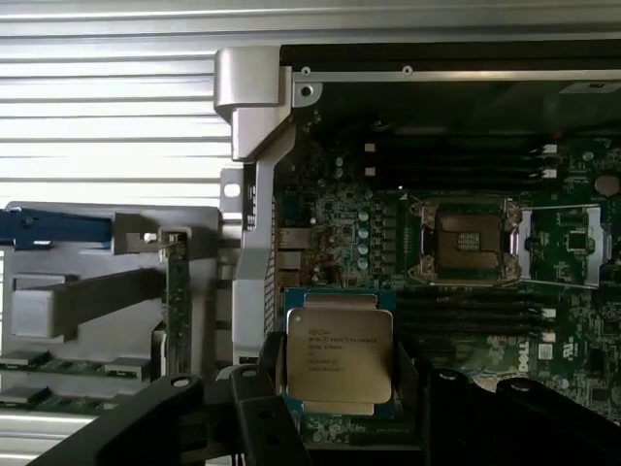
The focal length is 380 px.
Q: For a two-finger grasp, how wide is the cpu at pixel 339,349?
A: about 4 cm
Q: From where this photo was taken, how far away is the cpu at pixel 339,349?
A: about 14 cm
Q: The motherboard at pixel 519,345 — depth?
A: about 33 cm
